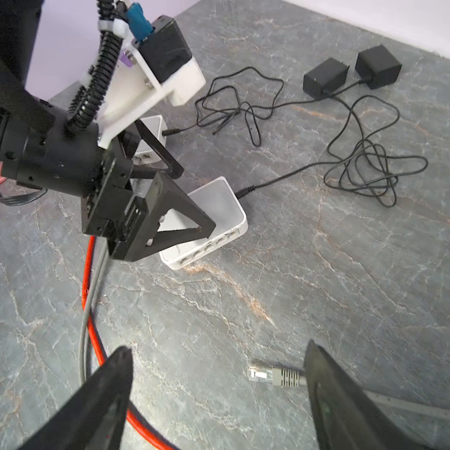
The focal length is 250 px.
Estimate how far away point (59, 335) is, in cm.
28.7
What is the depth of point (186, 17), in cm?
56.9
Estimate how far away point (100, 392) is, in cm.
7.5
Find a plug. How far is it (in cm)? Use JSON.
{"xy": [377, 66], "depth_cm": 33.3}
